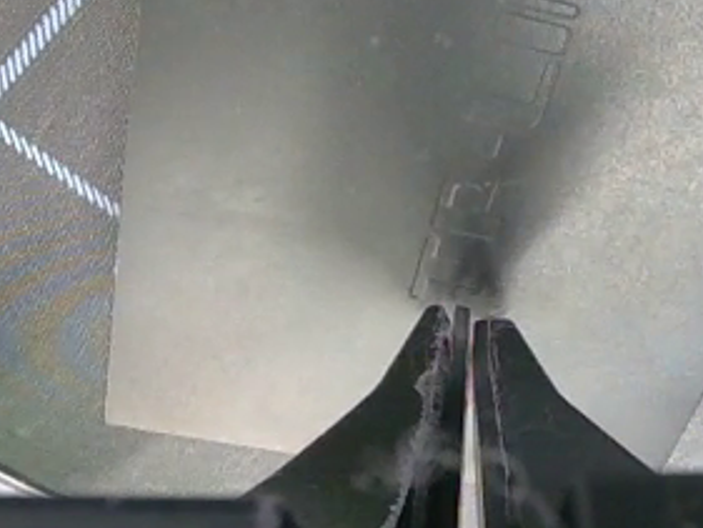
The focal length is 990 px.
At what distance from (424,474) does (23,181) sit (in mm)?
113

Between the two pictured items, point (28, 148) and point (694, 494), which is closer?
point (694, 494)

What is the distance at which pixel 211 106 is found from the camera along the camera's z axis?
0.464 feet

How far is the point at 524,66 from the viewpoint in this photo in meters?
0.128

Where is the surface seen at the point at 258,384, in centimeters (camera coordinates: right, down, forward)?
(-1.5, 2.0, 16.9)

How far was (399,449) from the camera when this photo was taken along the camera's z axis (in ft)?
0.311

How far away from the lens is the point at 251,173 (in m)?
0.145

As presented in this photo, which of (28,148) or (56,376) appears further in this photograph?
(56,376)

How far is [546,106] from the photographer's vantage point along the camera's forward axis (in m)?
0.131

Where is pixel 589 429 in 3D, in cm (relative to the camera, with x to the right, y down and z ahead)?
(2.4, 1.7, 9.8)

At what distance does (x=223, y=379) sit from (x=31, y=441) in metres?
0.069

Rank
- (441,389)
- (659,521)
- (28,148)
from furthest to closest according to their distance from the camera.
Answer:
(28,148), (441,389), (659,521)

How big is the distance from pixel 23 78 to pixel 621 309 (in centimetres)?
10.2

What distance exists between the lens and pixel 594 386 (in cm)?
16.1

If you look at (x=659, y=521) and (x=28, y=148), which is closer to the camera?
(x=659, y=521)

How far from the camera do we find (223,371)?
16.8 centimetres

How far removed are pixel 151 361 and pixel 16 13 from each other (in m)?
0.059

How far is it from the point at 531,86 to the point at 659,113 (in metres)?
0.018

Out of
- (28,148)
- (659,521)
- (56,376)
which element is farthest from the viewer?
(56,376)

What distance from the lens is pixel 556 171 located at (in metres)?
0.137

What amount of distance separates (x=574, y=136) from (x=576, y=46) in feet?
0.044

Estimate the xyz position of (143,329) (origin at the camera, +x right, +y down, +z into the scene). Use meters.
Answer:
(-0.033, 0.010, 0.167)

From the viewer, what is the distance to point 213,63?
13.8 cm
